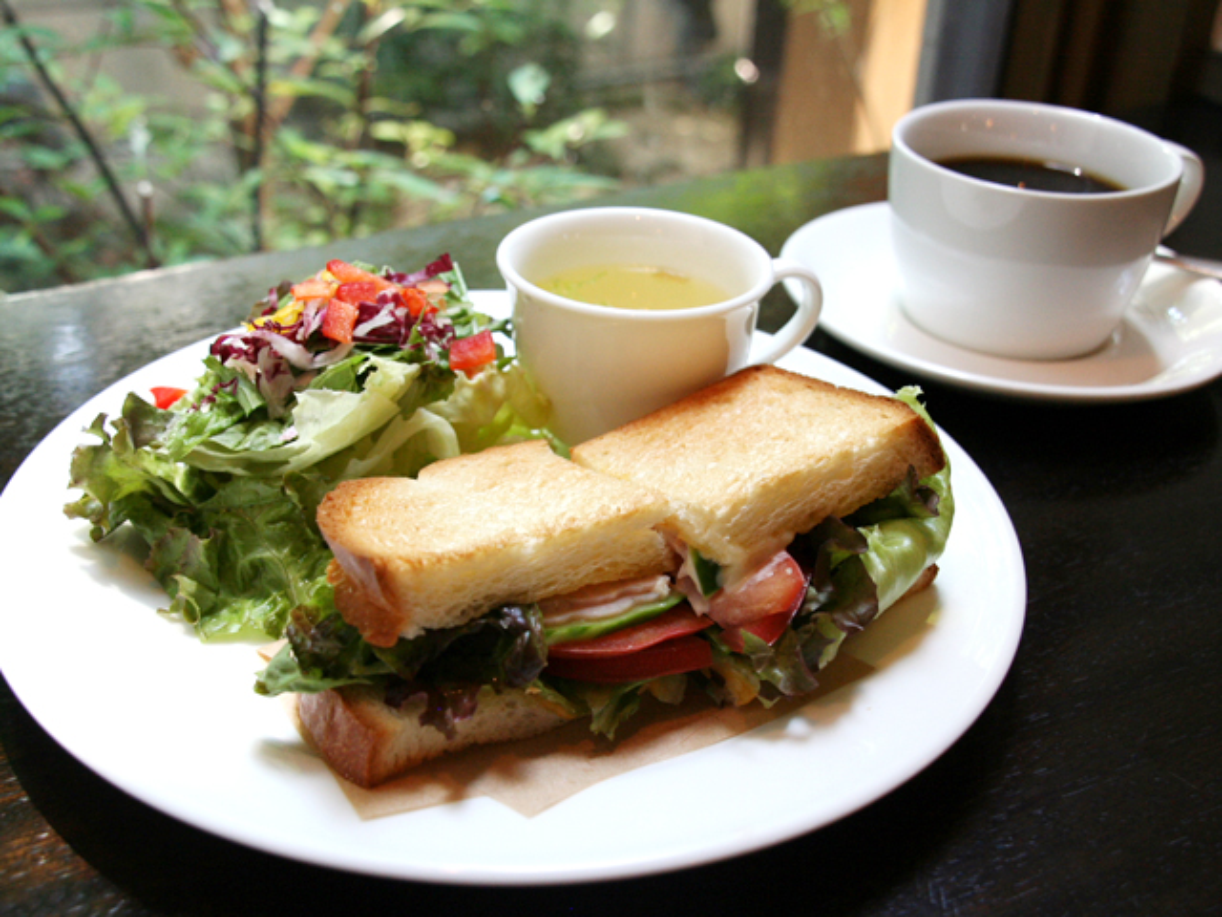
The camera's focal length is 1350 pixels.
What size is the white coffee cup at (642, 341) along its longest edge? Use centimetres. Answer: 8.8 cm
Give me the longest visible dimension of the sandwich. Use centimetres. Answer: 17.1 cm
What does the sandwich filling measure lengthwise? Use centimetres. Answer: 16.3 cm
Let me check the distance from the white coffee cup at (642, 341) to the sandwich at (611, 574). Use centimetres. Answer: 7.5 cm
